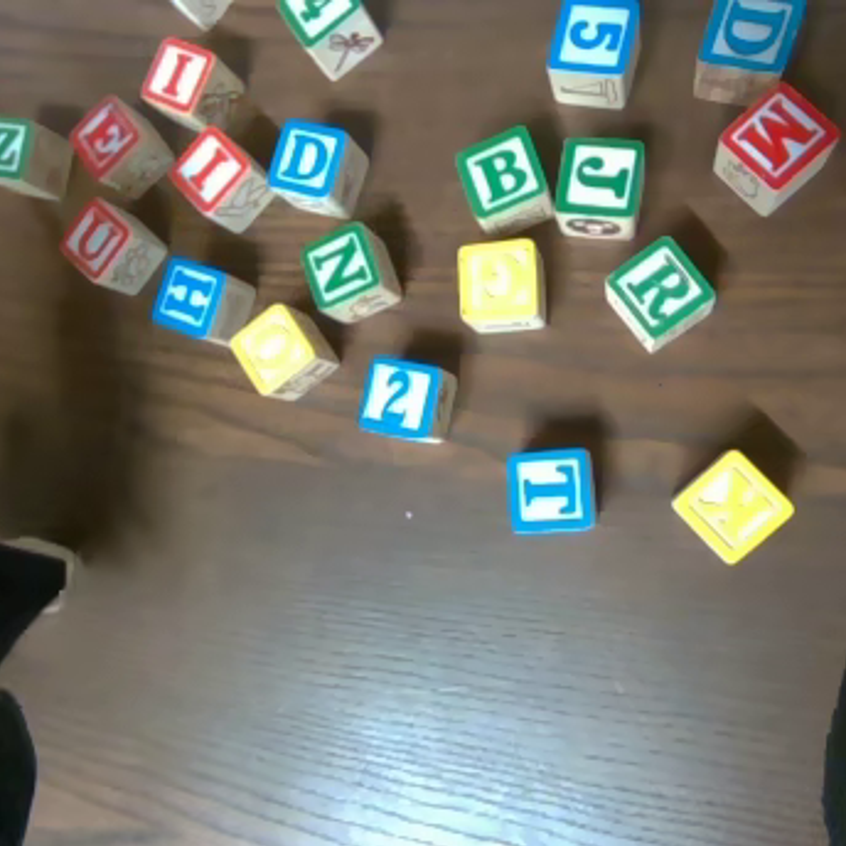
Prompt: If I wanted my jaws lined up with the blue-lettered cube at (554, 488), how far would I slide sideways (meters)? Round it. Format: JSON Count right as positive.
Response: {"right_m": 0.05}

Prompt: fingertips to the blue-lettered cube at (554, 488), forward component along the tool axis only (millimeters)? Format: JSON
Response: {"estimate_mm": 194}

